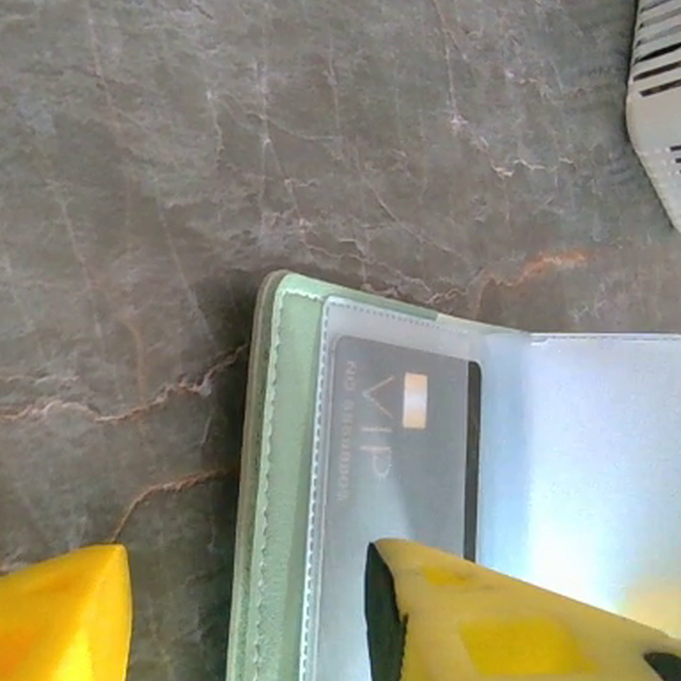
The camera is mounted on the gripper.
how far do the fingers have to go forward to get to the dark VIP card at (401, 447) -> 43 millimeters
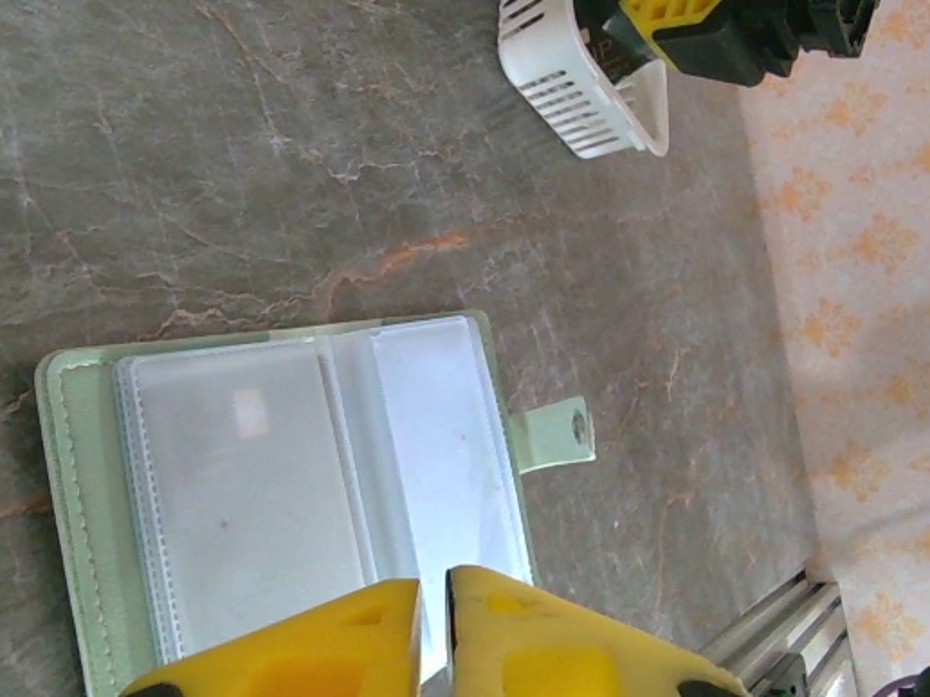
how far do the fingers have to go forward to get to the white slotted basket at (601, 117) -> 264 millimeters
